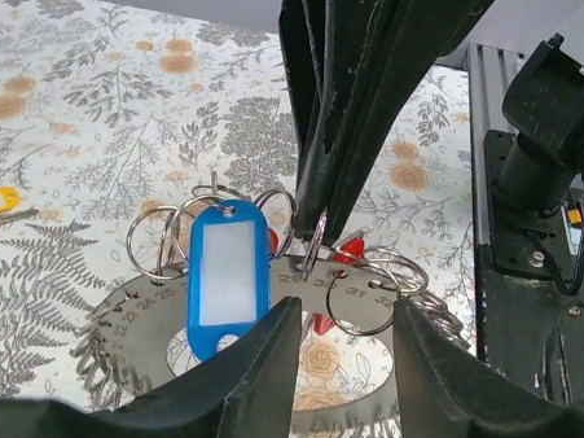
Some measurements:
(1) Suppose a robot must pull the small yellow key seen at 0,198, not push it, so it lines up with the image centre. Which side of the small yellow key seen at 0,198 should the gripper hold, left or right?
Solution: Right
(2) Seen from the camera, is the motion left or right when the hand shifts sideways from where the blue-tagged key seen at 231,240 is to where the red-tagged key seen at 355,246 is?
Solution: Right
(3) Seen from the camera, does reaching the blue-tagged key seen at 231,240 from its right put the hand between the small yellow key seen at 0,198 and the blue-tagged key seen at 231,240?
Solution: No
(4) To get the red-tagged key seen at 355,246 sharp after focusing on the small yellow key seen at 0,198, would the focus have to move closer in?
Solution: Yes
